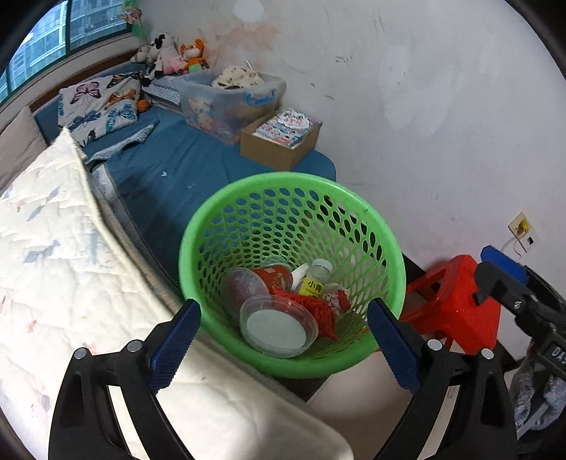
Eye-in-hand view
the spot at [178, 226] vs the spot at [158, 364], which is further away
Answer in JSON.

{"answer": "spot at [178, 226]"}

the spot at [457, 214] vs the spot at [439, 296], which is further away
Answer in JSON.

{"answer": "spot at [457, 214]"}

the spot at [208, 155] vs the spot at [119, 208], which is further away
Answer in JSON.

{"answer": "spot at [208, 155]"}

